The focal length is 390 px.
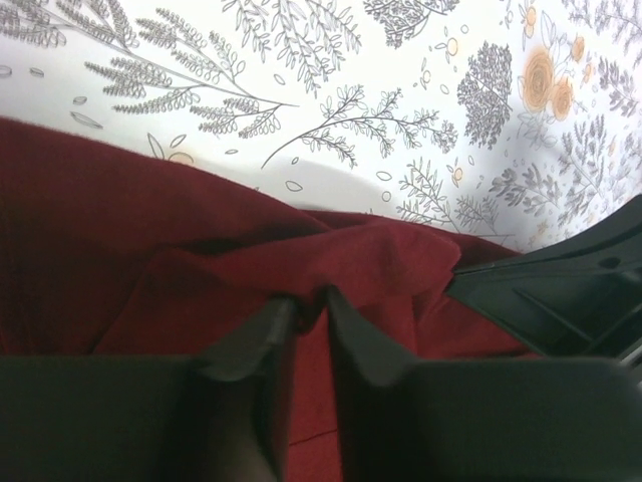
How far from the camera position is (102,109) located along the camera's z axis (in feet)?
0.418

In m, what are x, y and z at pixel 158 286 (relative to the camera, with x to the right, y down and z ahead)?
(-0.054, 0.015, 0.137)

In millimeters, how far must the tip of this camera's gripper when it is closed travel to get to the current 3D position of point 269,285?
17

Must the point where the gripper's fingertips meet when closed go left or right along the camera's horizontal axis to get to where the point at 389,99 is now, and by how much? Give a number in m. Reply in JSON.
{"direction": "right", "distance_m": 0.040}

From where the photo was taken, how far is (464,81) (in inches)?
8.89

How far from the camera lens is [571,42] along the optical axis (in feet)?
0.931

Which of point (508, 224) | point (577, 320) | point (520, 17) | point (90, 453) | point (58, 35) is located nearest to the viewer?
point (90, 453)

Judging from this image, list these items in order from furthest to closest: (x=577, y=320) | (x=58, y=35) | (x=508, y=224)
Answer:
(x=508, y=224)
(x=577, y=320)
(x=58, y=35)

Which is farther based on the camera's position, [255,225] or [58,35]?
[255,225]

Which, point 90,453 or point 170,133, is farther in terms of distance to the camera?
point 170,133

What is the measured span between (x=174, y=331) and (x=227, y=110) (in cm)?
8.5

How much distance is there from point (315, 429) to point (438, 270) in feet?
0.338

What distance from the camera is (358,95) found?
185 millimetres

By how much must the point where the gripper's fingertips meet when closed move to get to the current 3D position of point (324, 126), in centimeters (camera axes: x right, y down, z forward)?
(0.7, -7.2, 2.8)

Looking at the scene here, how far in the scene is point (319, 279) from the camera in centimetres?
14.7

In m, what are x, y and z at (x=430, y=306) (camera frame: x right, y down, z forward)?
(0.067, 0.035, 0.224)

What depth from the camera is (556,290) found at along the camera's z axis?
0.691 ft

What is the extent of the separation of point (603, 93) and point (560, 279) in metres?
0.225

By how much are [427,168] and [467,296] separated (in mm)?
77

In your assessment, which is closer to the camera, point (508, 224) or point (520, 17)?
point (520, 17)

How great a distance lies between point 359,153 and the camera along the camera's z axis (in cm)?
19.3

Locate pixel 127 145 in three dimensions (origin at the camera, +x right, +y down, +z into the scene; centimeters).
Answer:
(-6.4, -3.4, 13.4)

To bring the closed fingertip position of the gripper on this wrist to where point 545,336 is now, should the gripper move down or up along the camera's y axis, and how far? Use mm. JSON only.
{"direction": "down", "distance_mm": 35}

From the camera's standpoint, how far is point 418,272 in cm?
18.7

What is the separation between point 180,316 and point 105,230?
0.132ft

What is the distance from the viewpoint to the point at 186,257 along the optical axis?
0.451ft

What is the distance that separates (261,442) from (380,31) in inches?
7.25
